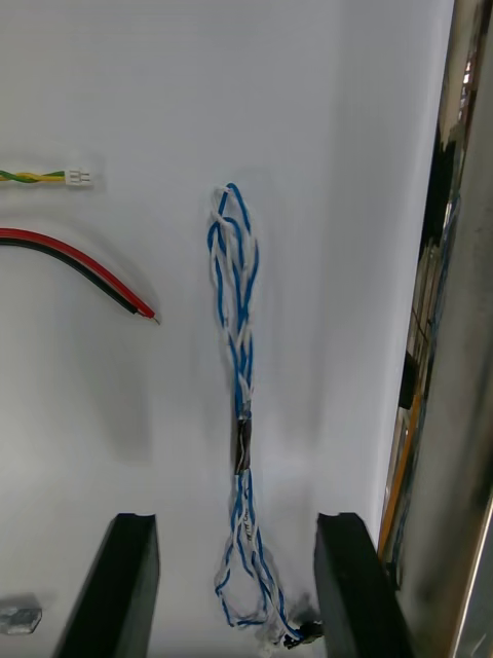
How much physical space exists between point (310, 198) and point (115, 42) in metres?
0.06

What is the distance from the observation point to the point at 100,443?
0.12m

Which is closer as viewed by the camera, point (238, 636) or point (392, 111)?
point (392, 111)

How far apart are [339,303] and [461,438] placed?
0.05 m

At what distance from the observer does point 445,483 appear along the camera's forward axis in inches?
4.26

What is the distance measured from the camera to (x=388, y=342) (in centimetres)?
11.3

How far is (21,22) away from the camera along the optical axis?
86 millimetres

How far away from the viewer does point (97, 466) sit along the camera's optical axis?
0.12 m

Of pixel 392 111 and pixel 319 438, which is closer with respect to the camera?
pixel 392 111

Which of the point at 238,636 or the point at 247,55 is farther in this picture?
the point at 238,636

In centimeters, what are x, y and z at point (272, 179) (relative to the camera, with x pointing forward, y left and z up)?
(9.8, -0.8, 3.6)

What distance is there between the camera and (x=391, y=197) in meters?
0.10

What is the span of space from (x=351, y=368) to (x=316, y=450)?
0.093 feet

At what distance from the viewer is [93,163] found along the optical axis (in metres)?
0.10

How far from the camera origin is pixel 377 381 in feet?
0.38

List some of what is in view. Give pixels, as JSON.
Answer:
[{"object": "twisted blue-and-white cable", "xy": [234, 299]}]

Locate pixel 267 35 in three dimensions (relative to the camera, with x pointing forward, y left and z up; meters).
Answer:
(0.089, -0.007, 0.065)

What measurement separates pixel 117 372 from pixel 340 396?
0.209ft
